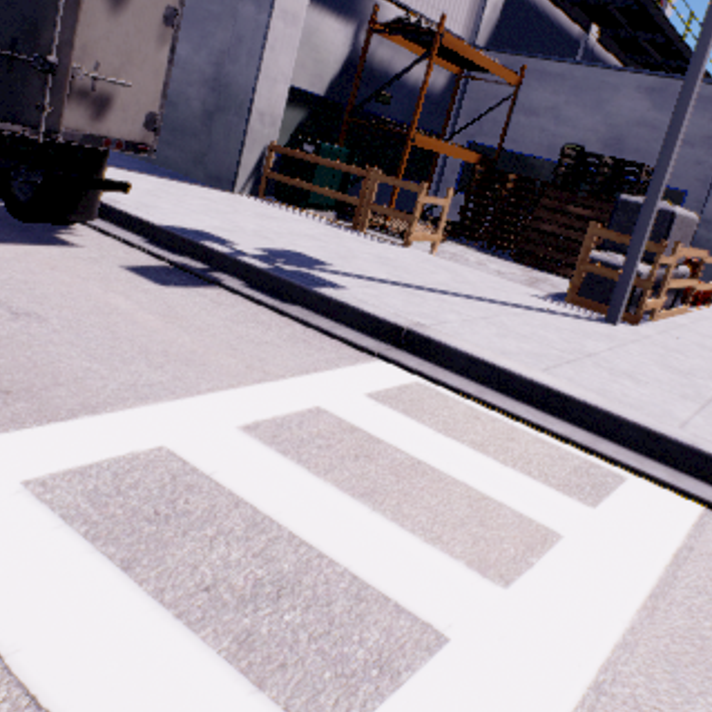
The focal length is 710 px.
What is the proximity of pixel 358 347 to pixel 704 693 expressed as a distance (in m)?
4.14

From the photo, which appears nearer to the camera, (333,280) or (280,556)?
(280,556)

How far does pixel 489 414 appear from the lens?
5962mm

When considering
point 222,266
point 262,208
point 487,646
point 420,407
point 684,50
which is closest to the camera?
point 487,646

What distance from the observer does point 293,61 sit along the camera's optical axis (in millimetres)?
14044

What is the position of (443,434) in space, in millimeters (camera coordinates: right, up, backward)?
(635, -549, -5272)

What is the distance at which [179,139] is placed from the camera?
15.2m

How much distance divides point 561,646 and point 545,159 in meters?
17.3

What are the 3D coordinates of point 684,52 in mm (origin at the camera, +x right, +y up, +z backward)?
(11873, 11013, -24909)

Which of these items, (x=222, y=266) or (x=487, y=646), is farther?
(x=222, y=266)

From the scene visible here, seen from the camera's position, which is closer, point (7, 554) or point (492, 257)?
point (7, 554)

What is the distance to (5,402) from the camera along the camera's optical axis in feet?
13.3

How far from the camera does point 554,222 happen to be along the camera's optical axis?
16.2 m

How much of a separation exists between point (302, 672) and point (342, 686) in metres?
0.15

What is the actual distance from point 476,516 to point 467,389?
7.01 feet

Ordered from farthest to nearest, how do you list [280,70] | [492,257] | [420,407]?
[492,257], [280,70], [420,407]

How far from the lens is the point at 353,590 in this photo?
3240 mm

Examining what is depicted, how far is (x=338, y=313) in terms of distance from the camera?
7.35 m

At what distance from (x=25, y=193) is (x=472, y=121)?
44.9 feet

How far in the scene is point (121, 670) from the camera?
2.50 meters

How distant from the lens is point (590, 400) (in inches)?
237

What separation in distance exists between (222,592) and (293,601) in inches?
11.7

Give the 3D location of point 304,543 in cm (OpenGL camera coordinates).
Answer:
(-24, -87, -349)
